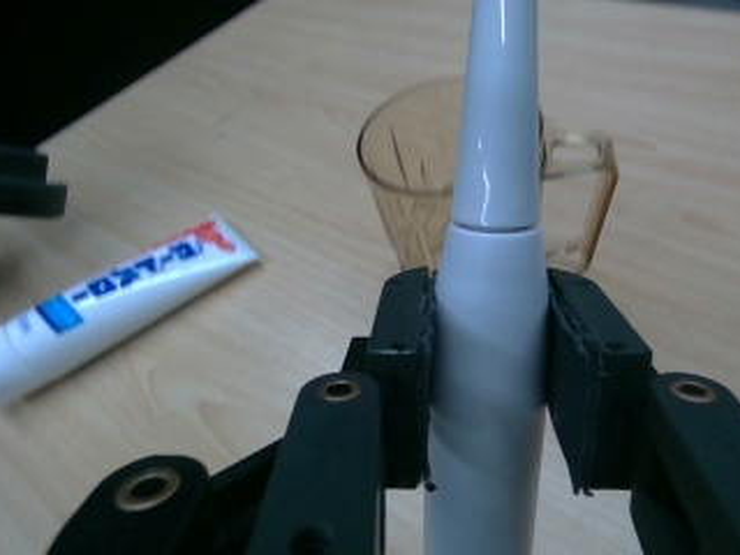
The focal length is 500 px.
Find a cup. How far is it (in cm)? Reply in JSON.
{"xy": [412, 130], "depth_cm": 23.3}
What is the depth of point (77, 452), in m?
0.257
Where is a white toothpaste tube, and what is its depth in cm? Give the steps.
Position in the image: (49, 341)
Opposite edges: (89, 280), (122, 338)
Size in pixels = sqrt((122 - 89)^2 + (338 - 280)^2) = 67 px
Real size ≈ 3.8 cm
Distance = focal length * real size / size in pixels = 500 * 3.8 / 67 = 28.4 cm
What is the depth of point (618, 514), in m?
0.200
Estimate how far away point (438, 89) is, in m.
0.230
